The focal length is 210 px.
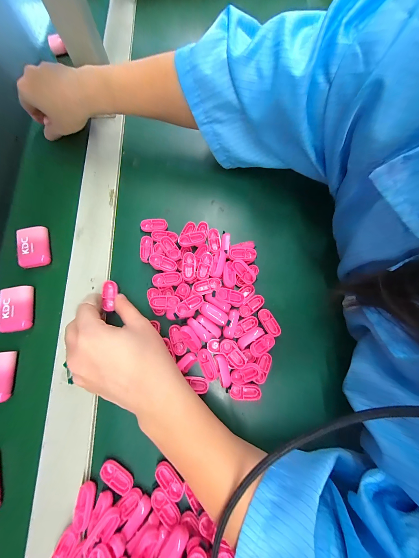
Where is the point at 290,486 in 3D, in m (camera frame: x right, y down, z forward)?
(0.061, 0.155, 0.155)

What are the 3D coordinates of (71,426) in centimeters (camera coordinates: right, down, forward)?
(-14.9, 16.0, 22.6)

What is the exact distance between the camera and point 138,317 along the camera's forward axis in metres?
0.209

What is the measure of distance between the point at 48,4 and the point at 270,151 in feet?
0.975

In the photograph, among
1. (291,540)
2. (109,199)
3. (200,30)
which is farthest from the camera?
(200,30)

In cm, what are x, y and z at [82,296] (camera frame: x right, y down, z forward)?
(-15.5, 2.2, 25.3)

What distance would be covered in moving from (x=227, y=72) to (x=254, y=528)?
38.8 centimetres

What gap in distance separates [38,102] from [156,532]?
47.5 cm

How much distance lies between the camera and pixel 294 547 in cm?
13.0

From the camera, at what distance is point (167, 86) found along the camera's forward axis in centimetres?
22.5

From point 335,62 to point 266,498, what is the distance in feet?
1.107

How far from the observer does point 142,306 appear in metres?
0.271

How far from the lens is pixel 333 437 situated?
21.3 centimetres

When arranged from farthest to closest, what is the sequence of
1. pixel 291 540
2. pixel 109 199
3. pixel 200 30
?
pixel 200 30 > pixel 109 199 > pixel 291 540

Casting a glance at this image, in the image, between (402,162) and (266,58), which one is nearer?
(402,162)

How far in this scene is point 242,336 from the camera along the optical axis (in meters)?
0.239

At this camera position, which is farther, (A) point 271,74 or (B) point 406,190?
(A) point 271,74

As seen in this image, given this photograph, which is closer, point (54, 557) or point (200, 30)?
point (54, 557)

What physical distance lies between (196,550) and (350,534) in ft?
0.407

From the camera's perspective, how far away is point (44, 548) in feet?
0.623

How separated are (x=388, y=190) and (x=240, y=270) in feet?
0.482

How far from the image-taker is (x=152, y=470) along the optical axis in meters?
0.214

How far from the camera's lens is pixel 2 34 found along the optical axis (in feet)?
1.339
